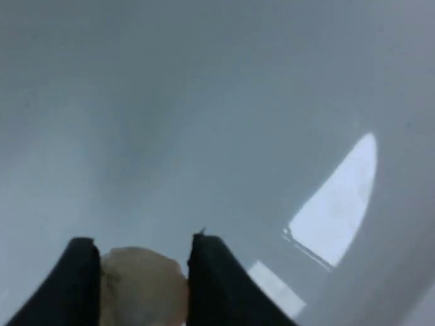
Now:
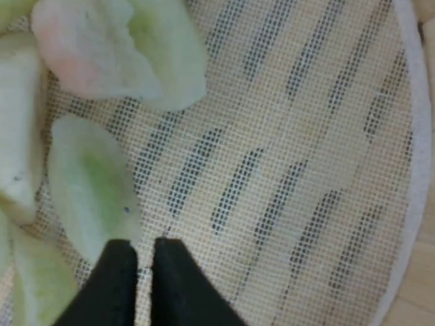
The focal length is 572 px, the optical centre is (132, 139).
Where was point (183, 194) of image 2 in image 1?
out of view
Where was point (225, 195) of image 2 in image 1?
out of view
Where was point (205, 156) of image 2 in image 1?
out of view
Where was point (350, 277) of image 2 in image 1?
out of view
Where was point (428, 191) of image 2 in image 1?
out of view
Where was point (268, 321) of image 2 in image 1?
out of view
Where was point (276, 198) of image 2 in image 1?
out of view
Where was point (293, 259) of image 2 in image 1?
out of view
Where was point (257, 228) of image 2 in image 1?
out of view
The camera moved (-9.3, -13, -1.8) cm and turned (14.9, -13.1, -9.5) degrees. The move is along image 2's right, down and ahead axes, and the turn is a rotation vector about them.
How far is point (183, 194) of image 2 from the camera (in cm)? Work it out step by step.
Match in image 1: out of view, so can't triangulate
Estimated depth ≈ 17.9 cm
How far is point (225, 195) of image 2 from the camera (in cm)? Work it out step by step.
Match in image 1: out of view, so can't triangulate
Estimated depth ≈ 18.0 cm
